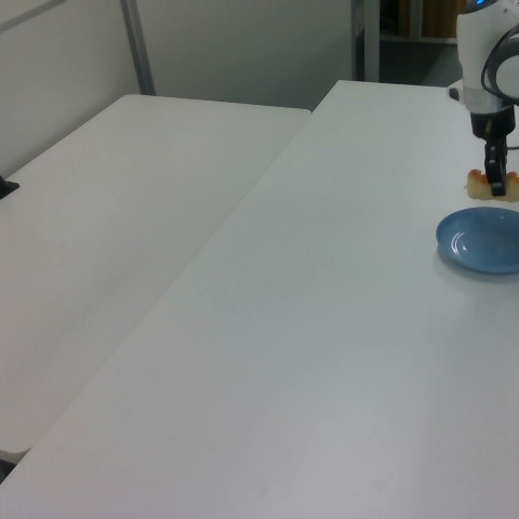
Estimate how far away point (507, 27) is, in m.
1.035
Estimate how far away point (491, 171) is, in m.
1.171
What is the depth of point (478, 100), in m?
1.110
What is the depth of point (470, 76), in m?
1.096
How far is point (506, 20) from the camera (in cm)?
102.8
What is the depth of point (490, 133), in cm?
114.7
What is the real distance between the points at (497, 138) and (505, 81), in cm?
19.0
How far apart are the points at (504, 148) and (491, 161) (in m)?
0.046
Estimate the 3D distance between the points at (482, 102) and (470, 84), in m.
0.035
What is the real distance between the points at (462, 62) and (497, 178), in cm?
22.4
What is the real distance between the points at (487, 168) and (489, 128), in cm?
6.9
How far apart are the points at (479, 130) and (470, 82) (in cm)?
9.2
